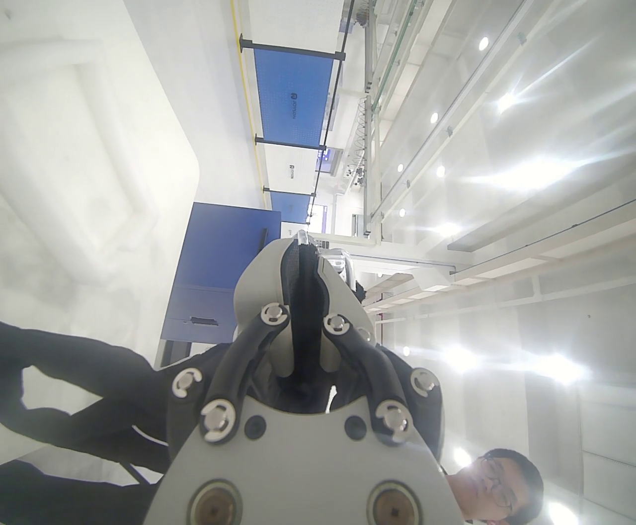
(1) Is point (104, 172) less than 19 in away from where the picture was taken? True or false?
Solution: True.
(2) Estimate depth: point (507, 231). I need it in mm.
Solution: Estimated at 4303 mm.
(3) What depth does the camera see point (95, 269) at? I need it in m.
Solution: The camera is 0.278 m from point (95, 269).
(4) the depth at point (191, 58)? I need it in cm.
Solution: That's 158.9 cm.
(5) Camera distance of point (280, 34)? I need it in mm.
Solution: Roughly 2338 mm from the viewpoint.
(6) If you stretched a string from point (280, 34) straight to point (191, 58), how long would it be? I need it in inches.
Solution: About 51.3 in.
